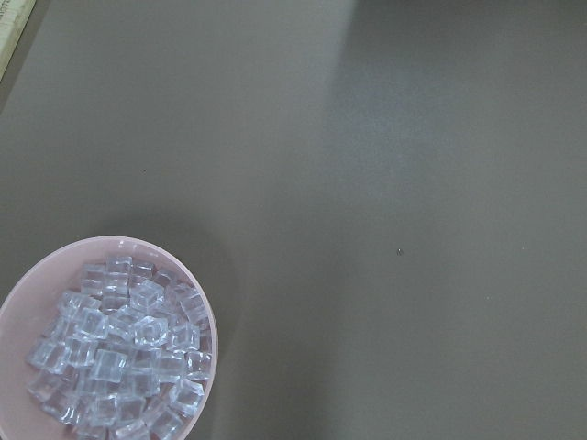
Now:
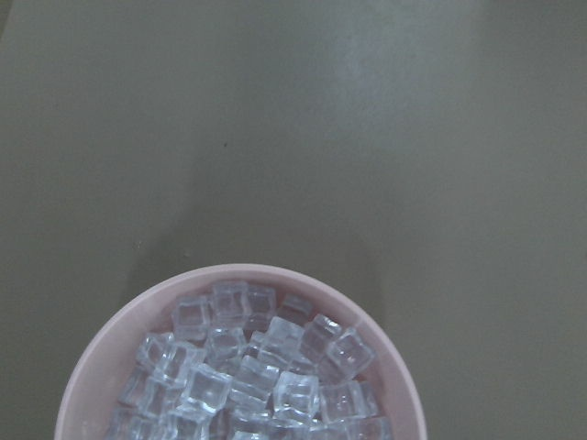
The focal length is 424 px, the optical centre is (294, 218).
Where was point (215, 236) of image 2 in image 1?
[131, 234]
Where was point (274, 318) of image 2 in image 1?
[146, 280]
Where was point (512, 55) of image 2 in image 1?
[350, 113]
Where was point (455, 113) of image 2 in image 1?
[306, 152]
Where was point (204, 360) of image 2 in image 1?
[99, 307]
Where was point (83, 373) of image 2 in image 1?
[12, 302]
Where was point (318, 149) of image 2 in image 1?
[208, 177]
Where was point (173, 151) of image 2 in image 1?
[111, 177]
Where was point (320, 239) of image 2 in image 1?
[203, 239]
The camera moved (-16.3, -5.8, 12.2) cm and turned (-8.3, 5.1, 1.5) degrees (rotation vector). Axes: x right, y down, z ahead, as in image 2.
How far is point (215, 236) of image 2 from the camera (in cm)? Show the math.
Same point in image 1: (131, 234)
Lens distortion: small
With the camera's turn undone = (131, 234) rotated by (8.3, -5.1, -1.5) degrees = (85, 177)
Parallax in x = 85 - 215 = -130 px
Pixels from centre = 85 - 294 = -209 px
Depth = (focal length * move right - pixels from centre * move ahead) / parallax = (424 * (-16.3) - (-209) * 12.2) / (-130) = (-6911.2 - (-2549.8)) / (-130) = -4361.4 / (-130) = 33.5 cm
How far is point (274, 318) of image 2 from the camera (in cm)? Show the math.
Same point in image 1: (146, 280)
Lens distortion: small
With the camera's turn undone = (146, 280) rotated by (8.3, -5.1, -1.5) degrees = (105, 224)
Parallax in x = 105 - 274 = -169 px
Pixels from centre = 105 - 294 = -189 px
Depth = (focal length * move right - pixels from centre * move ahead) / parallax = (424 * (-16.3) - (-189) * 12.2) / (-169) = (-6911.2 - (-2305.8)) / (-169) = -4605.4 / (-169) = 27.3 cm
